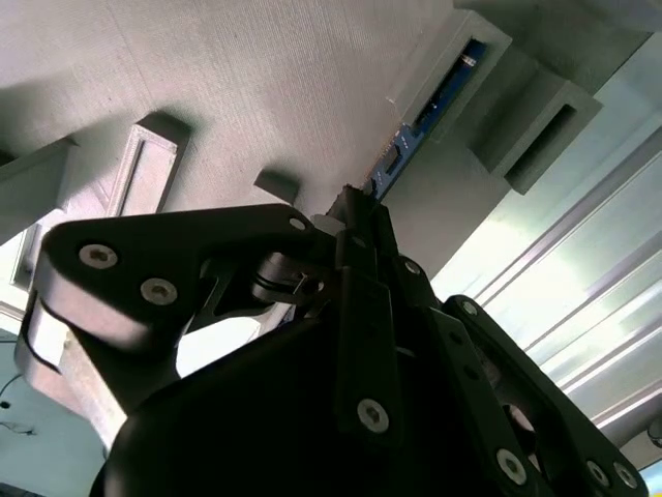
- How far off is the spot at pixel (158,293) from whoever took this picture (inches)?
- Roughly 3 inches
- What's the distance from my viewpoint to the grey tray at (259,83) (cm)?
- Roughly 15 centimetres
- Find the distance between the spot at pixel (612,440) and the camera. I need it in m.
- Roughly 0.24 metres
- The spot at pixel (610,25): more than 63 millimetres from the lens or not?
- Yes
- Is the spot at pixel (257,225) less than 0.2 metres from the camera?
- Yes
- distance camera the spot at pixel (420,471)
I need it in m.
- Roughly 0.07 metres
